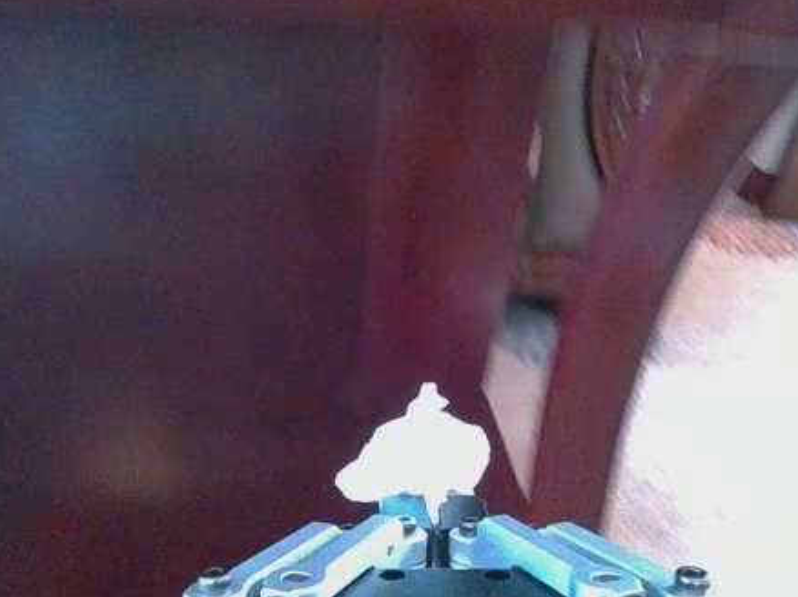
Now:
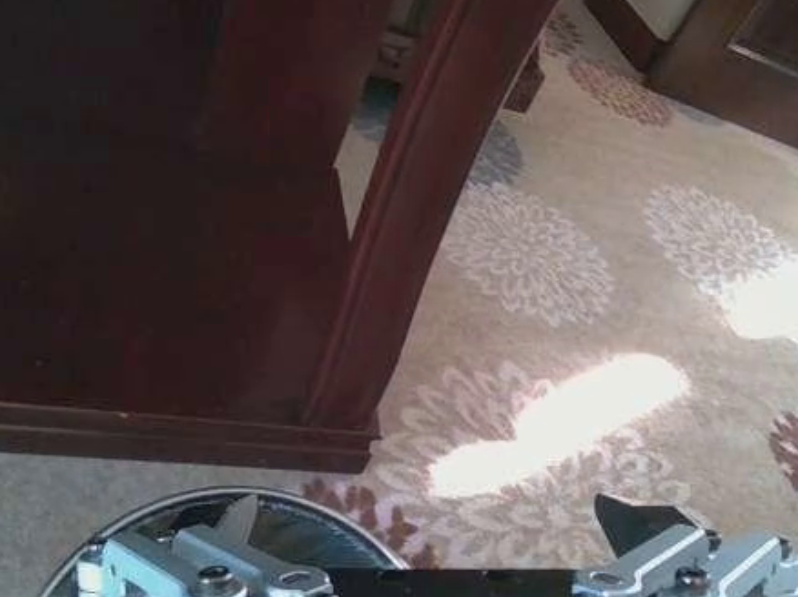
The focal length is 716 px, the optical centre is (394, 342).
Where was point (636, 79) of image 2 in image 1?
[752, 213]
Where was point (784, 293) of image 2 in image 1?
out of view
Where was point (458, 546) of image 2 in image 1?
out of view
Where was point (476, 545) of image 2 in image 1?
out of view
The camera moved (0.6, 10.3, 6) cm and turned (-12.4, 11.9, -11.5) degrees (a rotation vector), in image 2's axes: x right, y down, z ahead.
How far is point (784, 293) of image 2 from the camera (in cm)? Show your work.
Match in image 1: out of view, so can't triangulate
Depth by eye ≈ 139.2 cm
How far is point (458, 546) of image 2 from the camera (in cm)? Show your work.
Match in image 1: out of view, so can't triangulate
Depth by eye ≈ 76.2 cm
